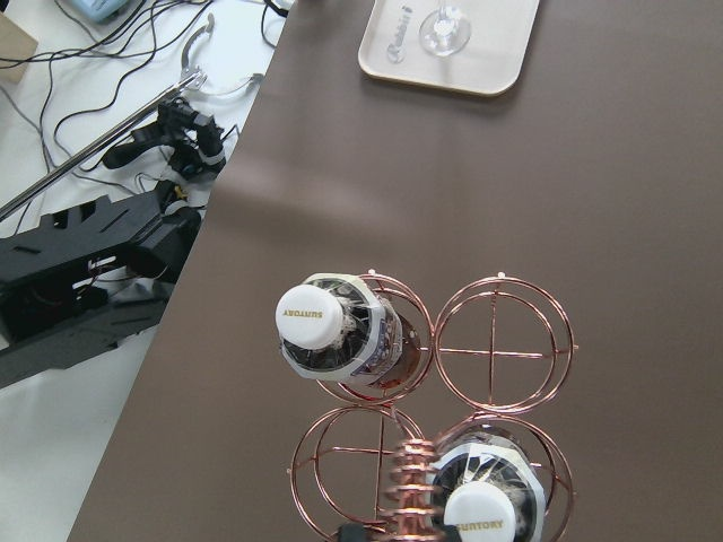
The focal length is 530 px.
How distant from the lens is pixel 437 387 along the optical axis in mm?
617

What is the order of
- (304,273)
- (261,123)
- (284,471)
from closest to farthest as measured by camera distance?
(284,471) → (304,273) → (261,123)

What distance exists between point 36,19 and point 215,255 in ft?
2.379

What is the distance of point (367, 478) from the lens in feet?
2.005

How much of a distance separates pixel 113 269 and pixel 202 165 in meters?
0.213

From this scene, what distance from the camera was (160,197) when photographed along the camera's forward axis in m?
0.815

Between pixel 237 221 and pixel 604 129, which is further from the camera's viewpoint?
pixel 237 221

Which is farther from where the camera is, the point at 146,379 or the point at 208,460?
the point at 146,379

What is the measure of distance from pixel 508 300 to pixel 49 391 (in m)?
0.726

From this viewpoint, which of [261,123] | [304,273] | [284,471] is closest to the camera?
[284,471]

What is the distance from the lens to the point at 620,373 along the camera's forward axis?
57.8 centimetres

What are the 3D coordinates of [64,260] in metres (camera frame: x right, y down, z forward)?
(-0.388, -0.018, 0.686)

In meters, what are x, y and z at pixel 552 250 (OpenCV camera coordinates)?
(0.227, -0.029, 0.624)

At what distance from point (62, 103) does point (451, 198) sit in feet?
2.517

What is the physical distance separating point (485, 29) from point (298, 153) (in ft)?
0.984

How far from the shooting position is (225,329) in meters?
0.692

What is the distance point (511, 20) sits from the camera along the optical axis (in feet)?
2.294

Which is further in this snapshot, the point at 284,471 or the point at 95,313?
the point at 95,313

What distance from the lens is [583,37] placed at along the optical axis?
67.4 cm

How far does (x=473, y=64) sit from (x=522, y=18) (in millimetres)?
89

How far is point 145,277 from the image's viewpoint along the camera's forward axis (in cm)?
79.0

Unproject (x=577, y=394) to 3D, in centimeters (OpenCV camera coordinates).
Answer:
(23.9, 13.4, 58.3)

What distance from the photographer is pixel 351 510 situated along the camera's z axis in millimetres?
607
